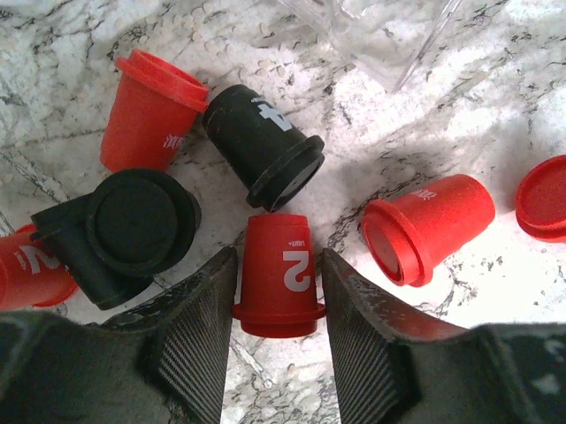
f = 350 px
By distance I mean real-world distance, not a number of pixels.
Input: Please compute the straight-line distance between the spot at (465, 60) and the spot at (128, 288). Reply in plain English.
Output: Straight-line distance, the spot at (465, 60) to the spot at (128, 288): 0.165 m.
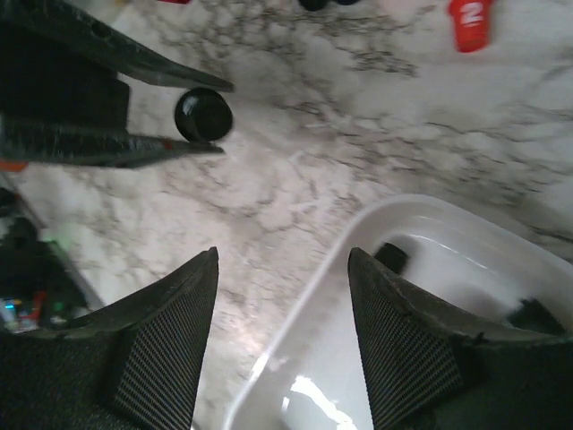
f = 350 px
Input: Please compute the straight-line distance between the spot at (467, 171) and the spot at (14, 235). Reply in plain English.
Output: Straight-line distance, the spot at (467, 171) to the spot at (14, 235): 0.554 m.
